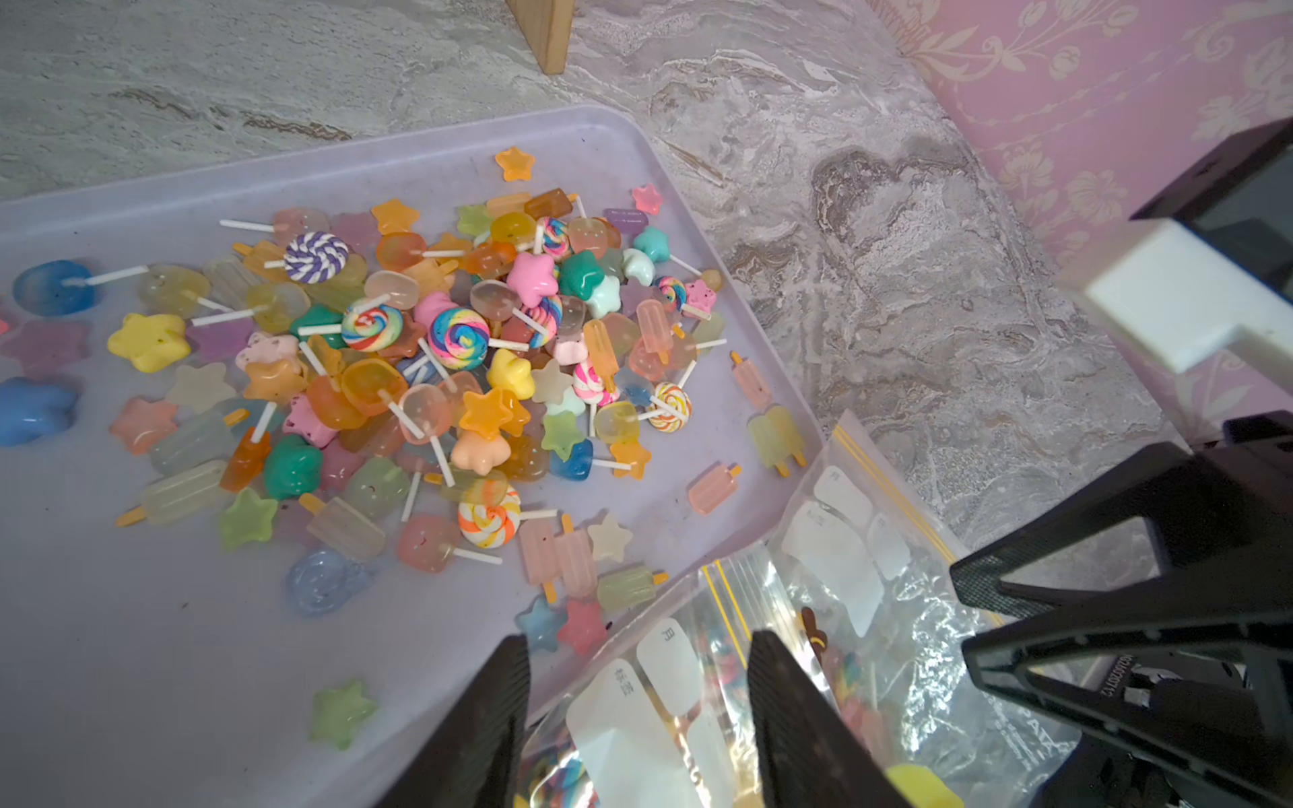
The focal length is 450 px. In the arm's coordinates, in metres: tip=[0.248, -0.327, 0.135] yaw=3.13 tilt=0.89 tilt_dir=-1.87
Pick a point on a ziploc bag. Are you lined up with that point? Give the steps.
Ziploc bag: pixel (648, 730)
Spot straight below the gripper: (555, 618)
Offset right in the image ≈ 0.025 m
Offset up in the image ≈ -0.031 m
Image right, in the arm's axes = (cos(yaw), sin(yaw)) = (cos(3.13), sin(3.13)) = (-1.000, 0.012)
Image up, in the arm's axes = (-sin(yaw), cos(yaw)) = (-0.012, -1.000)
Move = offset right * image right + offset up * image up = 0.025 * (-1.000, 0.012) + (-0.031) * (-0.012, -1.000) = (-0.025, 0.031) m
New position = tip + move = (0.248, -0.327) + (-0.025, 0.031) = (0.223, -0.296) m
Distance to move = sqrt((-0.025)^2 + 0.031^2) = 0.040 m
Lined up (within 0.02 m)? 0.040 >= 0.02, so no
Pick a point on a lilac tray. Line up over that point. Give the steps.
Lilac tray: pixel (163, 671)
Spot straight below the gripper: (555, 618)
Offset right in the image ≈ -0.136 m
Offset up in the image ≈ -0.014 m
Image right, in the arm's axes = (cos(yaw), sin(yaw)) = (cos(3.13), sin(3.13)) = (-1.000, 0.012)
Image up, in the arm's axes = (-sin(yaw), cos(yaw)) = (-0.012, -1.000)
Move = offset right * image right + offset up * image up = -0.136 * (-1.000, 0.012) + (-0.014) * (-0.012, -1.000) = (0.136, 0.012) m
New position = tip + move = (0.248, -0.327) + (0.136, 0.012) = (0.384, -0.315) m
Distance to move = sqrt(0.136^2 + 0.012^2) = 0.137 m
Lined up before moving (within 0.02 m)? 0.137 >= 0.02, so no
